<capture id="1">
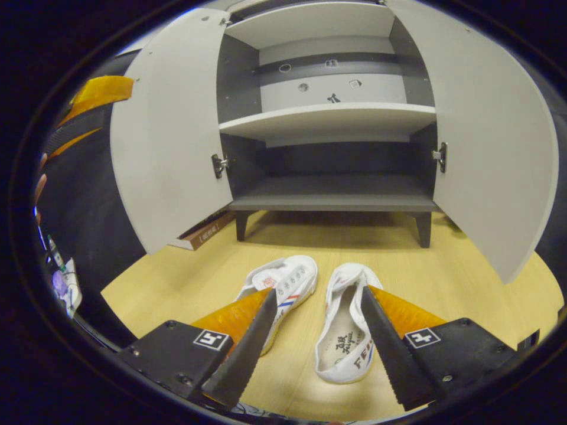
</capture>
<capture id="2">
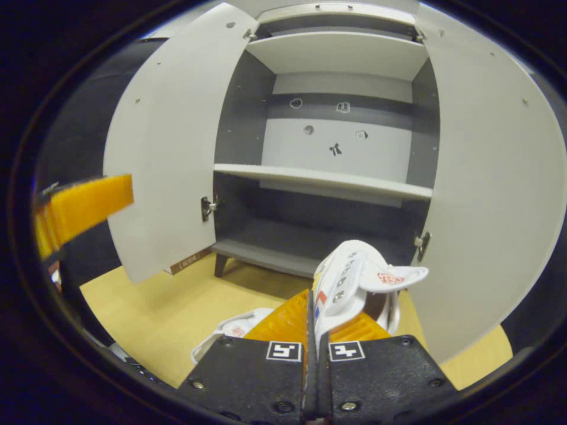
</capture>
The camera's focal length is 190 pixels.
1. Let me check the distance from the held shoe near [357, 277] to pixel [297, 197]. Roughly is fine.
17 cm
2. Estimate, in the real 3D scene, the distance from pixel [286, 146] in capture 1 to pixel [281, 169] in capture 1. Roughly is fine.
4 cm
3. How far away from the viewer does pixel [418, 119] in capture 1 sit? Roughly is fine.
11 cm
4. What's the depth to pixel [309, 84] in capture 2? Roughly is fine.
23 cm
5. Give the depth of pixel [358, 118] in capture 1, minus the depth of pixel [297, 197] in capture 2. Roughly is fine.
-12 cm
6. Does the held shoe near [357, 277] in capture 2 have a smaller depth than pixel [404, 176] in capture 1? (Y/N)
Y
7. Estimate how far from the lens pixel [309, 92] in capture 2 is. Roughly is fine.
24 cm
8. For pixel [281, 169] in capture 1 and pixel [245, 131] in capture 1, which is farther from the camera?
Pixel [281, 169] in capture 1
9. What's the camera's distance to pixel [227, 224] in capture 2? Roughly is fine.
22 cm
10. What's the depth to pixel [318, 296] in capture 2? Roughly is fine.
12 cm
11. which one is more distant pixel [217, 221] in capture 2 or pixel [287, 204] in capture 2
Pixel [287, 204] in capture 2
